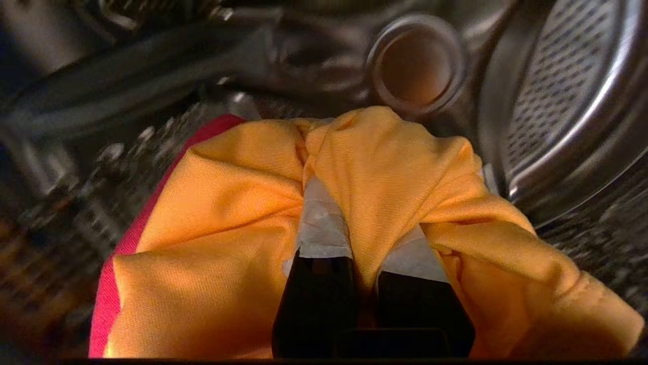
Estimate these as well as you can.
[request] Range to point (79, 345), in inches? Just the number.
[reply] 8.3
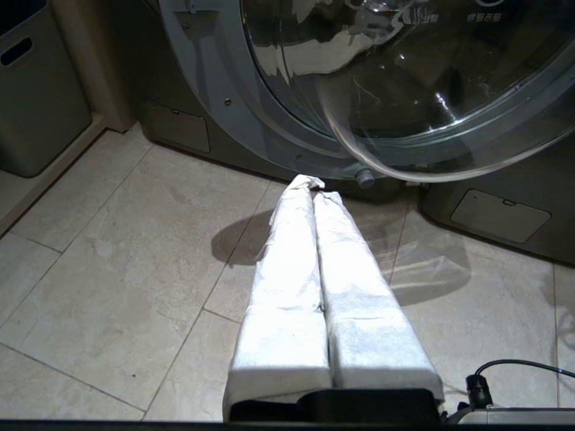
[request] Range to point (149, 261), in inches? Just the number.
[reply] 32.1
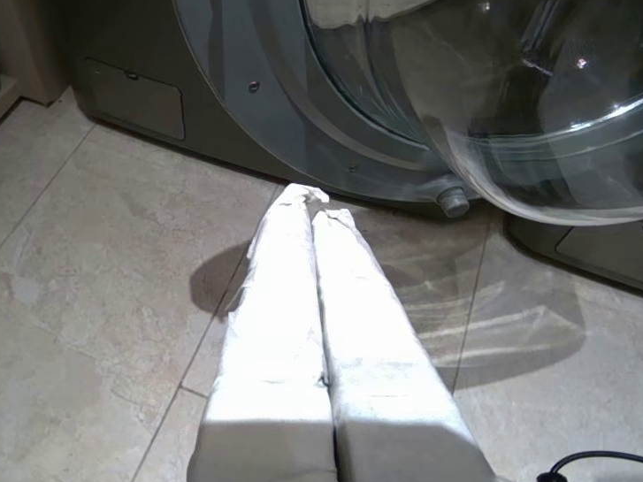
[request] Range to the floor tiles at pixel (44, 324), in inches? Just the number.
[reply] 29.2
